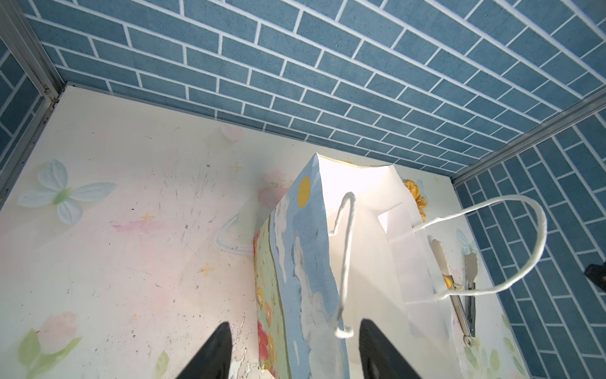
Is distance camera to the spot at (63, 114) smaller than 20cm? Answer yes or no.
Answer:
no
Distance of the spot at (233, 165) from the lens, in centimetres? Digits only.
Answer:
48.8
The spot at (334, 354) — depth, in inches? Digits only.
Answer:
5.8
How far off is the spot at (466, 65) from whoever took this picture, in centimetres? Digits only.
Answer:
45.3
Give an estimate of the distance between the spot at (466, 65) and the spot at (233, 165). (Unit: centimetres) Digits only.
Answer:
54.4
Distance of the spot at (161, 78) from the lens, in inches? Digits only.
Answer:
17.5
